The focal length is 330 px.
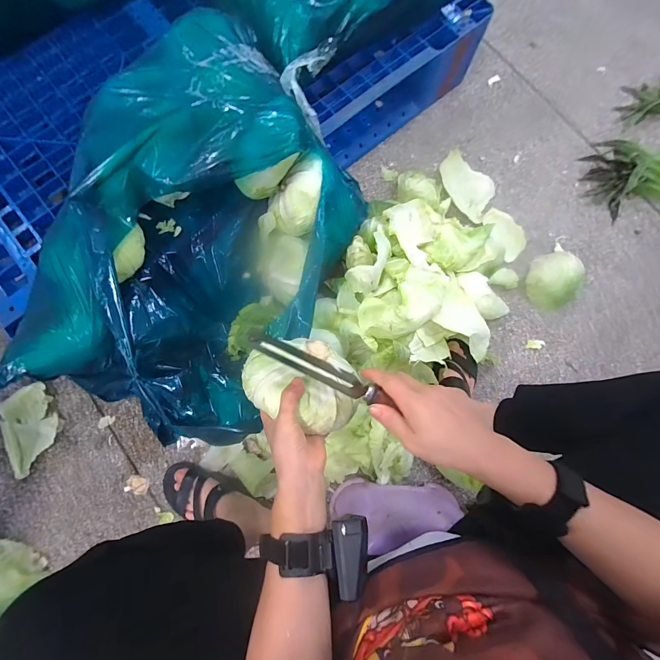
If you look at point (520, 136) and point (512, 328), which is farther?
point (520, 136)

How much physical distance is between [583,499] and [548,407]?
0.260 metres

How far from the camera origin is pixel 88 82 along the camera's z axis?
2.286ft

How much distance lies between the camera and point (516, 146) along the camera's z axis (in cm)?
88.2

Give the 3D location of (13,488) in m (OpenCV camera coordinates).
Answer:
(-0.657, 0.328, 0.616)

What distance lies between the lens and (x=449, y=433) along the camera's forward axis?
31.3cm

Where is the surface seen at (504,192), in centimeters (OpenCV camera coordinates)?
(42.1, -33.0, 85.1)

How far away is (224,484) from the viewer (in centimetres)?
61.9

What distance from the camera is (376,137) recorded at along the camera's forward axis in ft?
2.764

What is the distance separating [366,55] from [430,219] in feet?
1.276

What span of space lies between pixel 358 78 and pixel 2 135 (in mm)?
734

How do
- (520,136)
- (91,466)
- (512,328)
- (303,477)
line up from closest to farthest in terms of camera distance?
(303,477)
(91,466)
(512,328)
(520,136)

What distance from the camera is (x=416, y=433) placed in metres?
0.319

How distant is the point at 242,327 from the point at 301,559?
47.4 cm

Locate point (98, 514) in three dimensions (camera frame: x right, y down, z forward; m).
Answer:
(-0.476, 0.380, 0.617)

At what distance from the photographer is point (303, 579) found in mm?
295

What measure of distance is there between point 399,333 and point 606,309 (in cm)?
53.4

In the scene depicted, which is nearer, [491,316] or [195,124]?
[195,124]

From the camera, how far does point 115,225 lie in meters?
0.498

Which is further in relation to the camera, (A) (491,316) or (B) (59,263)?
(A) (491,316)

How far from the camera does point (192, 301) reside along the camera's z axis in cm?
66.1

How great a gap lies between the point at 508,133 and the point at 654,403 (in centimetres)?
74.5

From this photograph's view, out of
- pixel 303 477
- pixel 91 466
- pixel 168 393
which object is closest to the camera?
pixel 303 477
